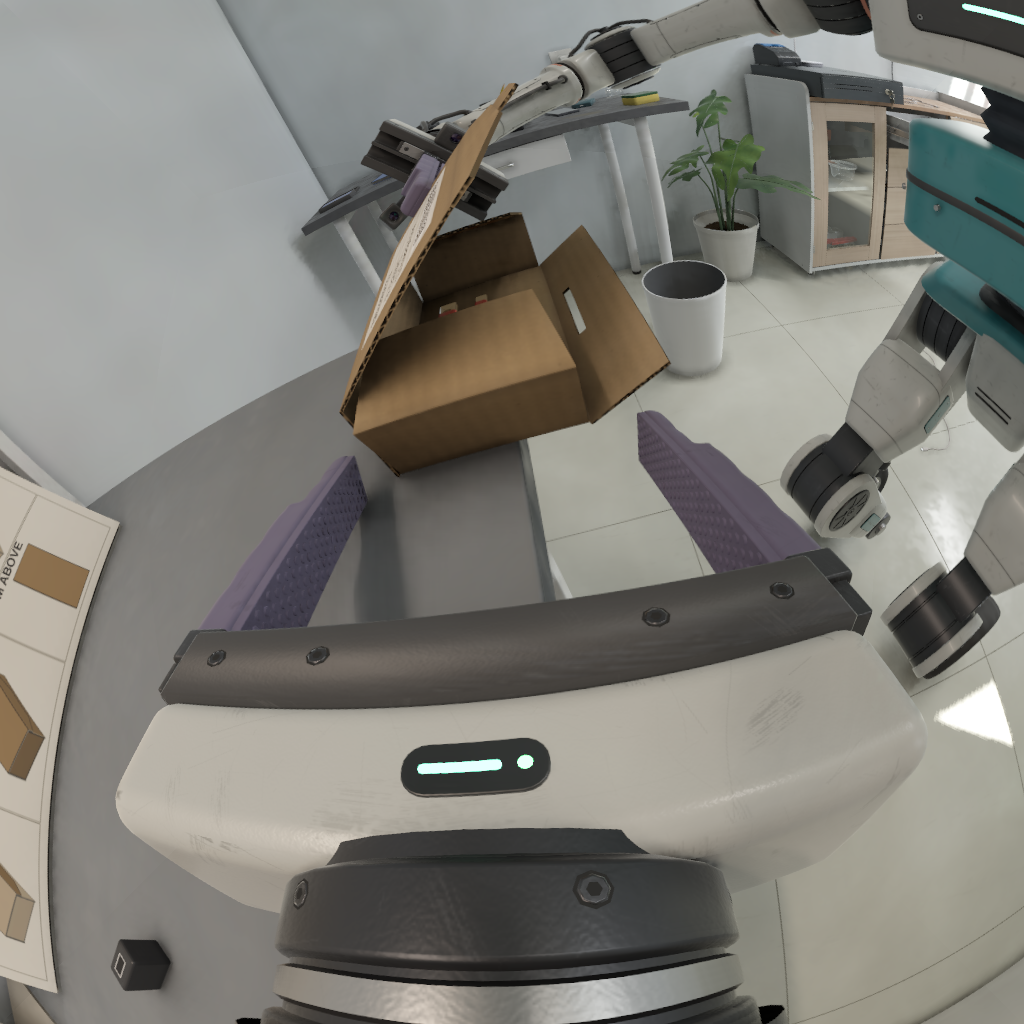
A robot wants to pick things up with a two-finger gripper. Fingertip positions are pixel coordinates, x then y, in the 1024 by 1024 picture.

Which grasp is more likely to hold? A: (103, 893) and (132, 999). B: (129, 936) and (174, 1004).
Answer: B

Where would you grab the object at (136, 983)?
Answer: [[138, 906], [176, 1023]]

